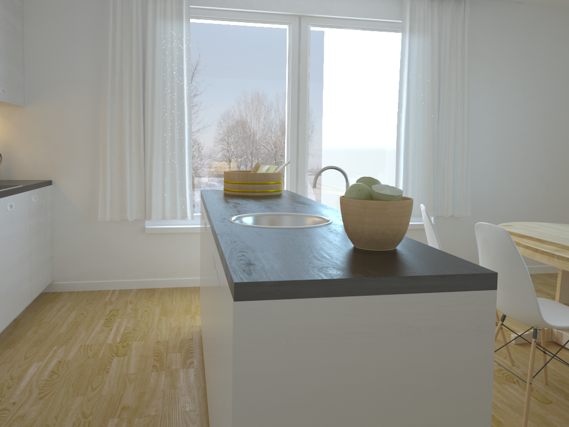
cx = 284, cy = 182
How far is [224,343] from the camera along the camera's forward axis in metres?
1.25

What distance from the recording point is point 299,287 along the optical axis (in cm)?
103

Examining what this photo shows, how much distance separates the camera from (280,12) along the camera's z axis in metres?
4.41

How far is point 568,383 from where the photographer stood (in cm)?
264

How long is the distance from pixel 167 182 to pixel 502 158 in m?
3.28

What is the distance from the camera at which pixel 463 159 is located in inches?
188

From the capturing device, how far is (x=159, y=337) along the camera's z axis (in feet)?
10.5

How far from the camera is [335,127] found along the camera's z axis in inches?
184

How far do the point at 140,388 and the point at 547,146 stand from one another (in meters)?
4.47

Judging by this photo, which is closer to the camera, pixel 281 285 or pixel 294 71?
pixel 281 285

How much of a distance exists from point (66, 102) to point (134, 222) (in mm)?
1153

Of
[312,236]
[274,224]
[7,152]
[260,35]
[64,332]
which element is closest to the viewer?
[312,236]

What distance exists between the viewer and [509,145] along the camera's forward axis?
4939 millimetres

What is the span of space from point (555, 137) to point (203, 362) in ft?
13.8

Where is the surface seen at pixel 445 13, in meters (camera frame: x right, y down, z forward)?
(1.52, -1.60, 4.65)

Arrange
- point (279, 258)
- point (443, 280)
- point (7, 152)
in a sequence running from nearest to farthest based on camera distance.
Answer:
point (443, 280) → point (279, 258) → point (7, 152)

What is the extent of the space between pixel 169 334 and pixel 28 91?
2.34 metres

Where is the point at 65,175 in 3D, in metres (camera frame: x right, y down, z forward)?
(-1.84, -0.05, 4.14)

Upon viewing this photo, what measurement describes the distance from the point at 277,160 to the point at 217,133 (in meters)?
0.61

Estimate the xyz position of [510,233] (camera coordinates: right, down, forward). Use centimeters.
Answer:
(142, 32, 310)

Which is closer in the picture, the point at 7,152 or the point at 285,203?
the point at 285,203

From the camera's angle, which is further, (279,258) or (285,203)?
(285,203)

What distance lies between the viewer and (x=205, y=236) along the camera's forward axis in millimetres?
2426
